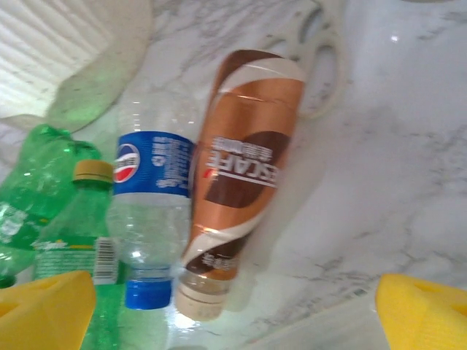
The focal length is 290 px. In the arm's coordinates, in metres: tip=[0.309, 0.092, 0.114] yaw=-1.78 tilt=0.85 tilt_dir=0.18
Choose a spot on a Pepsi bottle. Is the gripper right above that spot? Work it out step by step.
Pepsi bottle: pixel (148, 211)
Spot straight below the gripper: (299, 283)
Error right in the image: about -0.079 m
Error up in the image: about 0.043 m
Image right, in the arm's axes = (cos(yaw), sin(yaw)) = (cos(-1.78), sin(-1.78)) = (-0.208, -0.978)
Image up, in the arm's axes = (-sin(yaw), cos(yaw)) = (0.978, -0.208)
Move = error right * image right + error up * image up = -0.079 * (-0.208, -0.978) + 0.043 * (0.978, -0.208) = (0.058, 0.068) m
Target = tip + move = (0.309, 0.092) + (0.058, 0.068) = (0.367, 0.160) m
Length of the move = sqrt(0.058^2 + 0.068^2) = 0.089 m
Lined up (within 0.02 m)? 0.089 >= 0.02, so no
